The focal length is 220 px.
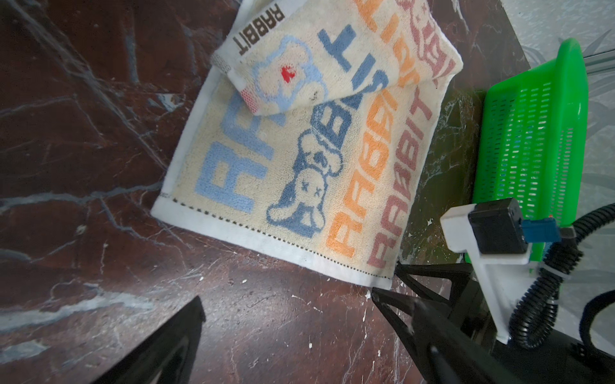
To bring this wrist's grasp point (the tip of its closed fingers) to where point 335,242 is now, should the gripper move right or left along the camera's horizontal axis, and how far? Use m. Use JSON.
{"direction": "right", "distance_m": 0.029}

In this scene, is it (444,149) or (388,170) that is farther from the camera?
(444,149)

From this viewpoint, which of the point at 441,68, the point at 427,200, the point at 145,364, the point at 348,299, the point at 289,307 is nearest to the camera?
the point at 145,364

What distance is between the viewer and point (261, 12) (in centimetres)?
14.0

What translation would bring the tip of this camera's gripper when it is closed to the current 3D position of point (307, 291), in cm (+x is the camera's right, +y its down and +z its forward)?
(0.2, 3.5, 10.4)

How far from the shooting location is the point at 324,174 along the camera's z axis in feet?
0.644

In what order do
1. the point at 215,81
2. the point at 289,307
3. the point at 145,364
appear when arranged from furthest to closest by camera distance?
the point at 289,307, the point at 215,81, the point at 145,364

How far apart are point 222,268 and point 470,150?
41.8 centimetres

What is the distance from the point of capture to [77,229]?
4.39 inches

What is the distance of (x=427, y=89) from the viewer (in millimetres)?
274

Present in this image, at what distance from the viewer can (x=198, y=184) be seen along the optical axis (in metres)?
0.141

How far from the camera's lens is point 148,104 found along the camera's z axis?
124 mm

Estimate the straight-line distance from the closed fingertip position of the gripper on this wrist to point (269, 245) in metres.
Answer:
0.084

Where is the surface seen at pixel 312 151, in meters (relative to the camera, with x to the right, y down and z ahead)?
(0.005, -0.032, 0.188)

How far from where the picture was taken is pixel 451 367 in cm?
7.0

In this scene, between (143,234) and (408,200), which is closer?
(143,234)

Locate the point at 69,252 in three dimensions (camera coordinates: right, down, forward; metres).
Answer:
(-0.122, 0.029, 0.111)

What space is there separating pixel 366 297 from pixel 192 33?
271mm

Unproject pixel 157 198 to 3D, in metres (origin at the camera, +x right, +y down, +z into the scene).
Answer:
(-0.089, 0.004, 0.129)

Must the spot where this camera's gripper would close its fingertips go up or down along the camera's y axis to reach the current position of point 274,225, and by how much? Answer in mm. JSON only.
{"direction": "up", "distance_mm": 25}

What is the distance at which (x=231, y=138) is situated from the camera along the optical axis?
15.0 centimetres

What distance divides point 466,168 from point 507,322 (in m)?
0.268

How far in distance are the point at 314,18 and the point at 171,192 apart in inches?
5.92

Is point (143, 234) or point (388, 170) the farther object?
point (388, 170)

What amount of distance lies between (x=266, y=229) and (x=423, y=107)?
242mm

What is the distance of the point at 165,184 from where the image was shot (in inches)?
5.16

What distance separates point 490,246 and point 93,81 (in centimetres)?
25.8
